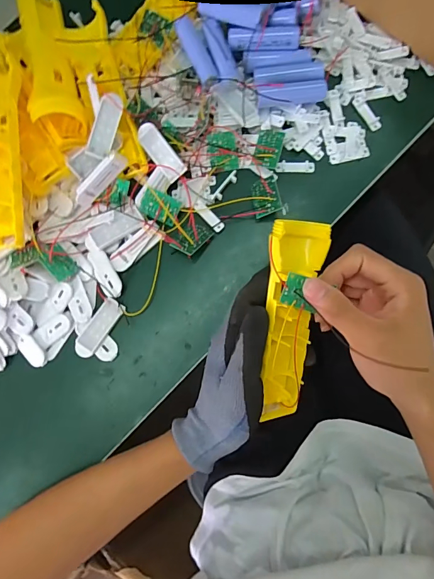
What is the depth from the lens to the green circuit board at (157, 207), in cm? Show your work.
Edge pixels: (141, 199), (178, 215)
Real size parallel to the image plane ~ 3.8 cm
Size in pixels = sqrt((178 - 141)**2 + (215 - 199)**2) = 40 px
Focal length ~ 370 px
Depth = focal length * real size / size in pixels = 370 * 3.8 / 40 = 35.1 cm
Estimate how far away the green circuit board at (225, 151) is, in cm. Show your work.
Edge pixels: (223, 131), (223, 171)
Real size parallel to the image plane ~ 3.8 cm
Size in pixels = 171 - 131 = 40 px
Depth = focal length * real size / size in pixels = 370 * 3.8 / 40 = 35.1 cm
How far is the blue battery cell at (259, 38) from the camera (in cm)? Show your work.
Edge pixels: (227, 39), (300, 37)
Real size parallel to the image plane ~ 6.7 cm
Size in pixels = sqrt((300 - 227)**2 + (39 - 37)**2) = 73 px
Depth = focal length * real size / size in pixels = 370 * 6.7 / 73 = 34.0 cm
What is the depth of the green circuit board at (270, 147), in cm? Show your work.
Edge pixels: (273, 129), (263, 166)
Real size parallel to the image plane ~ 3.6 cm
Size in pixels = sqrt((273 - 263)**2 + (166 - 129)**2) = 38 px
Depth = focal length * real size / size in pixels = 370 * 3.6 / 38 = 35.1 cm
